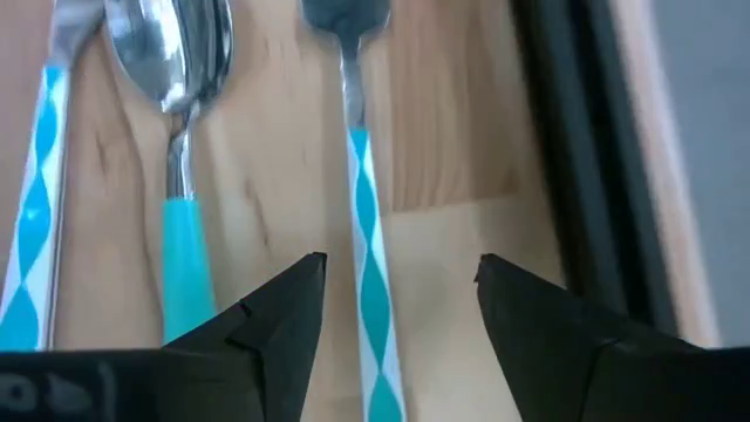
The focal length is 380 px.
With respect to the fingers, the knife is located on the left.
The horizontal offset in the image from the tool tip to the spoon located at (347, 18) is 0.019 meters left.
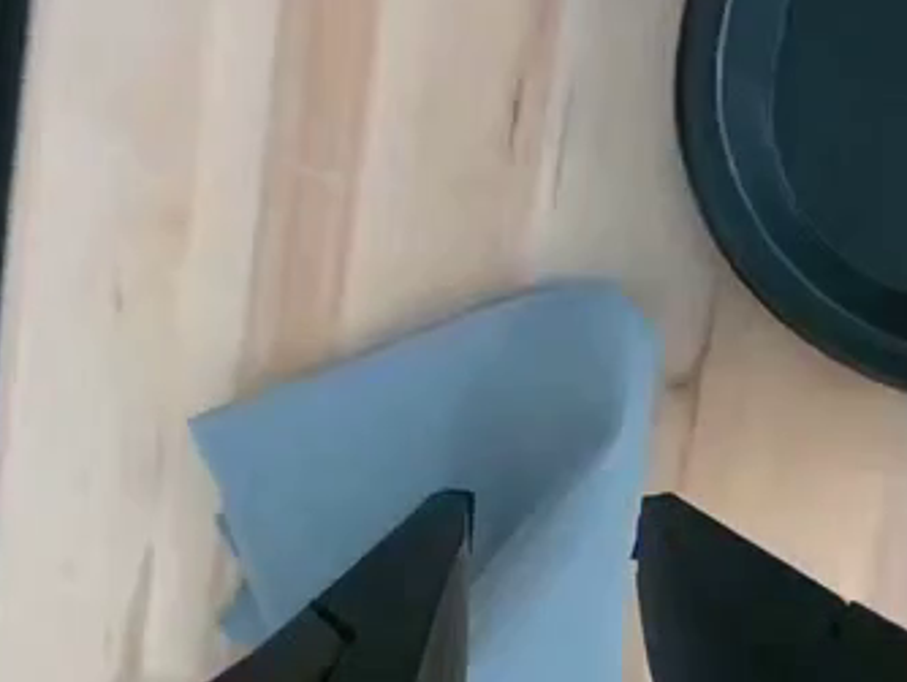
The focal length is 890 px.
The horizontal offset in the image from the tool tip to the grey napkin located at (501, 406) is 0.007 meters left.
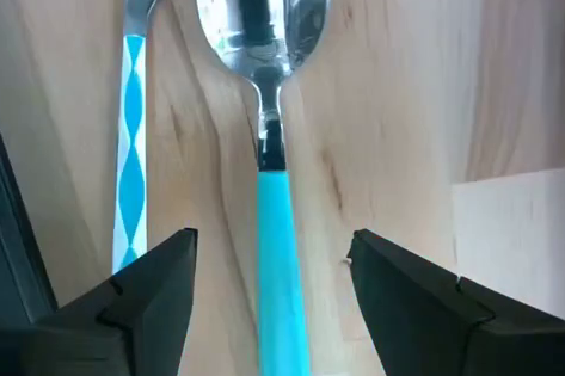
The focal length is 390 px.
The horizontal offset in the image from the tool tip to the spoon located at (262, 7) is 0.005 meters left.
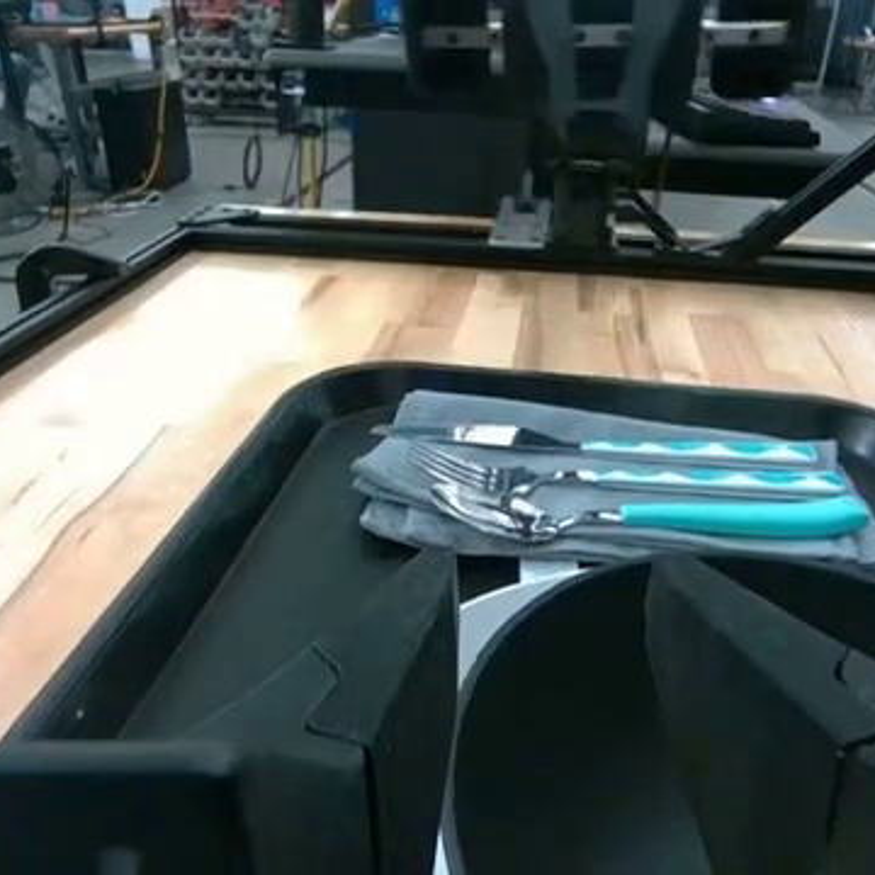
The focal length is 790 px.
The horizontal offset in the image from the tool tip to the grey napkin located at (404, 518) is 0.047 meters left.
